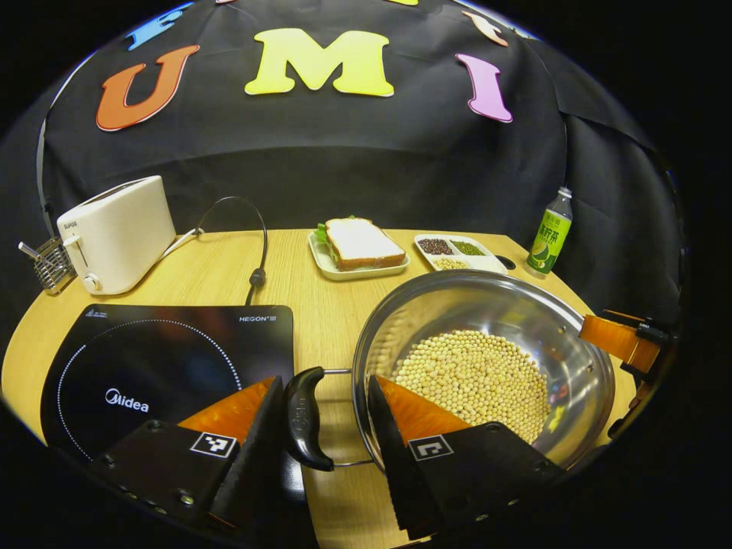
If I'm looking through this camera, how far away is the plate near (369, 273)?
Roughly 32.9 cm from the viewpoint.
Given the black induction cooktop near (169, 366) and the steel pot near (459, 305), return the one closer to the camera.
It's the black induction cooktop.
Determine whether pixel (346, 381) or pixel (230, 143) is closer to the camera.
It looks like pixel (346, 381) is nearer.
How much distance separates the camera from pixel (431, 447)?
6.5 cm.
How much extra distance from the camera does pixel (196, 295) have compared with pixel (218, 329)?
Pixel (196, 295) is 8.9 cm farther back.
